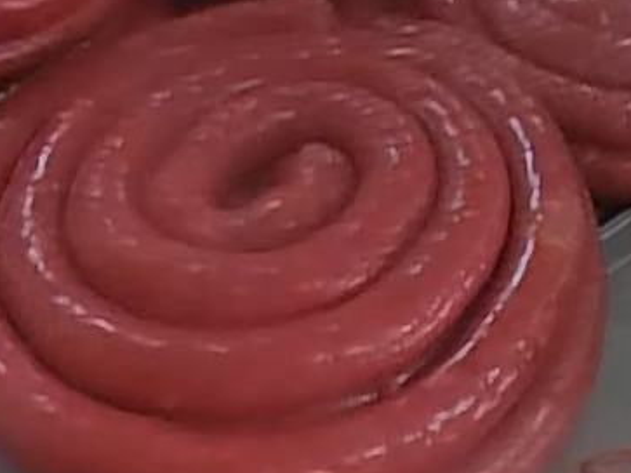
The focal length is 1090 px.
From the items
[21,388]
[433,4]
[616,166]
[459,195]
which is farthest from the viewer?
[433,4]

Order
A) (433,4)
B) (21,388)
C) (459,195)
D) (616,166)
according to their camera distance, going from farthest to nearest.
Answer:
(433,4) → (616,166) → (459,195) → (21,388)

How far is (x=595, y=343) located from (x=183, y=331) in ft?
0.645

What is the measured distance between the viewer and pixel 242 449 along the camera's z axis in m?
0.457

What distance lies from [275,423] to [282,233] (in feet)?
0.315

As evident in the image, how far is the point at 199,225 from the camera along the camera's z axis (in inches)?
20.13

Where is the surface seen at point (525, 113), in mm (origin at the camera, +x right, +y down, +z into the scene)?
(111, -65, 569)

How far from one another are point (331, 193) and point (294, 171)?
0.83 inches

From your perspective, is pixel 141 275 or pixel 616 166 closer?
pixel 141 275

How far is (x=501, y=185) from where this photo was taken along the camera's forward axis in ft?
1.759

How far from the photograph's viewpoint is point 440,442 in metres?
0.478

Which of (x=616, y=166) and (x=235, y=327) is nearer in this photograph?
(x=235, y=327)

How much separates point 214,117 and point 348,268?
126 mm

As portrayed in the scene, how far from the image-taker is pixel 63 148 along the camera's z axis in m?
0.561

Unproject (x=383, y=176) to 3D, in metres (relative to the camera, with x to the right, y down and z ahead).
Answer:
(0.033, -0.029, 0.533)

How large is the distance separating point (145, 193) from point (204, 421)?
0.388ft

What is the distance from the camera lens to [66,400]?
0.469 m

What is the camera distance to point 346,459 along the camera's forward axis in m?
0.465

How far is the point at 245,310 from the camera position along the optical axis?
1.576 feet

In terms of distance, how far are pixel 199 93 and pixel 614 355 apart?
281 mm

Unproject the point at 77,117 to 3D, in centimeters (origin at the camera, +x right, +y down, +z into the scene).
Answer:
(-12.2, -6.1, 57.7)

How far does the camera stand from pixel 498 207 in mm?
527

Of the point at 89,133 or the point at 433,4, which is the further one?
the point at 433,4
